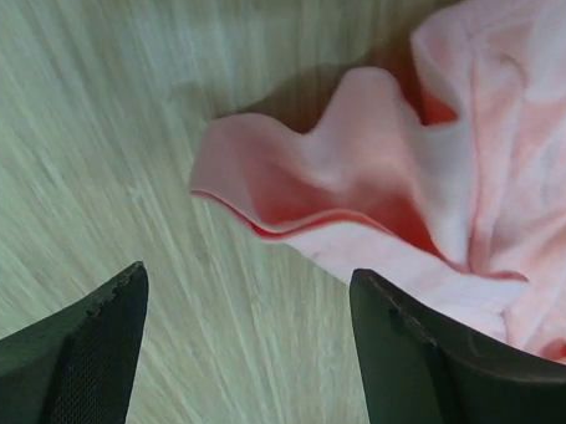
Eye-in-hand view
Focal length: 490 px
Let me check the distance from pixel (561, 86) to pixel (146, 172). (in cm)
14.2 cm

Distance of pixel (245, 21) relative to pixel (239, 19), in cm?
0.2 cm

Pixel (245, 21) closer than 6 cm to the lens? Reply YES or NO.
NO

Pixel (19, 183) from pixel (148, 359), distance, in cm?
14.5 cm

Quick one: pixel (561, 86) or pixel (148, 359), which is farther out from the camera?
Pixel (148, 359)

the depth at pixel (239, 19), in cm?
13.4 cm

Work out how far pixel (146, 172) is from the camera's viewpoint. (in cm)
16.8 cm

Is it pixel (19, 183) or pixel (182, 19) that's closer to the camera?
Pixel (182, 19)

